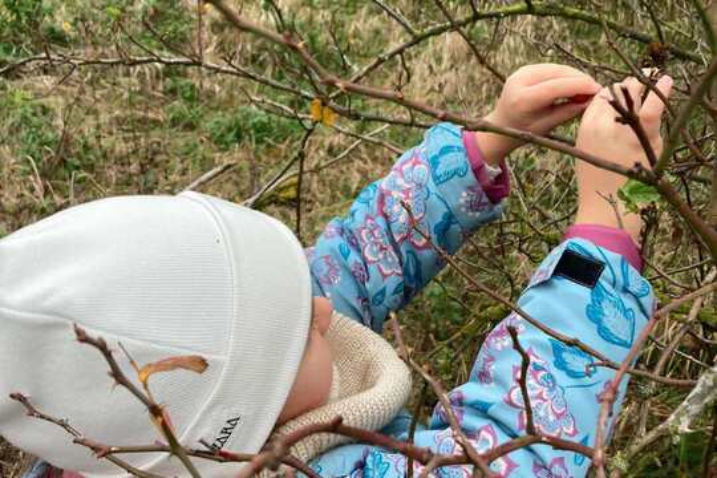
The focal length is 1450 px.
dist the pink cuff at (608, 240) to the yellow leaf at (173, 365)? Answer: Roughly 42.3 centimeters
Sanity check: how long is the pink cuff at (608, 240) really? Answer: Roughly 6.1 centimeters
